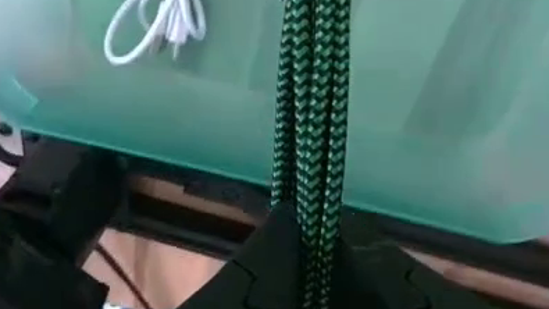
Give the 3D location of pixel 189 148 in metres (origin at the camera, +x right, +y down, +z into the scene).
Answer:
(-0.055, -0.004, 0.293)

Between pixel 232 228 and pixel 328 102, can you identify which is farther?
pixel 232 228

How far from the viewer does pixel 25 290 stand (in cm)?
17.0

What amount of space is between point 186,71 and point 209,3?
0.142 feet

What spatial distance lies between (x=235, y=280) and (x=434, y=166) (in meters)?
0.235

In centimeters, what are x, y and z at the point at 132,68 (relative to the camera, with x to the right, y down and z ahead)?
(-8.7, -5.3, 27.4)

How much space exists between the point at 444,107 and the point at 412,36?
46mm

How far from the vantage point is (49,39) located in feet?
0.895

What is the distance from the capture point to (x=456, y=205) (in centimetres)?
29.0

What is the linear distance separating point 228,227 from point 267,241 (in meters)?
0.258

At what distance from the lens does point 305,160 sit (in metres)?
0.090

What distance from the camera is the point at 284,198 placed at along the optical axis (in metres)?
0.103

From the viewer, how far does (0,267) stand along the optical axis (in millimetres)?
168

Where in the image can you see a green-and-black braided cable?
[306,99]

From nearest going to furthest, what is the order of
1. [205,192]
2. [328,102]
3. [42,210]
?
1. [328,102]
2. [42,210]
3. [205,192]

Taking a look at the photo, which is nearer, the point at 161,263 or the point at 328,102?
the point at 328,102

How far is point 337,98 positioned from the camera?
0.088 metres

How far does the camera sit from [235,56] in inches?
10.50
